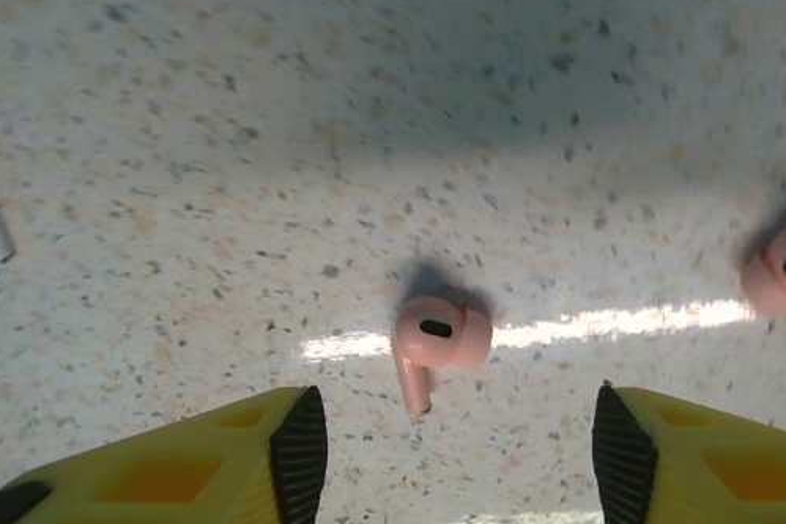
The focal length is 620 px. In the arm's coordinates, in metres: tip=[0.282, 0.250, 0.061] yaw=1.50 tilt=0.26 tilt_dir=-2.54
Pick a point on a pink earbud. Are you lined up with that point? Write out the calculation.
Pink earbud: at (440, 339)
Going straight down, the gripper lands at: (493, 289)
Error right in the picture ≈ -0.010 m
Error up in the picture ≈ -0.006 m
Picture right, in the arm's axes = (cos(yaw), sin(yaw)) = (cos(1.50), sin(1.50)) = (0.071, 0.997)
Picture up, in the arm's axes = (-sin(yaw), cos(yaw)) = (-0.997, 0.071)
Move = error right × picture right + error up × picture up = -0.010 × (0.071, 0.997) + (-0.006) × (-0.997, 0.071) = (0.005, -0.010) m
Target = tip + move = (0.282, 0.250) + (0.005, -0.010) = (0.287, 0.240) m
Length of the move = √(0.005² + (-0.010)²) = 0.011 m
Lined up (within 0.02 m)? 0.011 < 0.02, so yes
